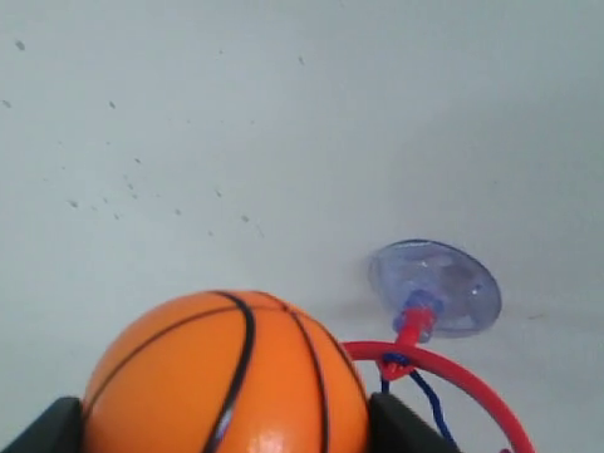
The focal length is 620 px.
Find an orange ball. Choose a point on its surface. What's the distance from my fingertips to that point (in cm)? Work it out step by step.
Where the fingertips would meet: at (221, 440), depth ≈ 12.0 cm
Orange ball: at (224, 452), depth ≈ 9.5 cm
Forward = object depth - fingertip depth = 9.5 - 12.0 = -2.5 cm
Right of the fingertips ≈ 0.1 cm
Down from the fingertips ≈ -0.5 cm
Straight-line distance = √(forward² + right² + down²) = √((-2.5)² + 0.1² + (-0.5)²) = 2.6 cm
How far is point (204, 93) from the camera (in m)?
0.186
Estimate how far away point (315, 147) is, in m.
0.178
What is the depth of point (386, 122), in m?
0.161
